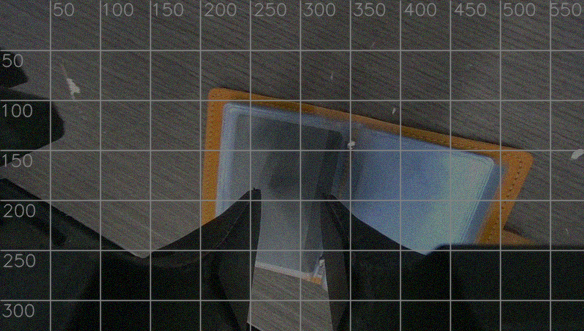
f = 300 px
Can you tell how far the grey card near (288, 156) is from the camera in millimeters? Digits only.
155

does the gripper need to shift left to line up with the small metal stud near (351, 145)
No

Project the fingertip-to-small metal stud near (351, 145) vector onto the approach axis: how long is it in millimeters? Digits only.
21

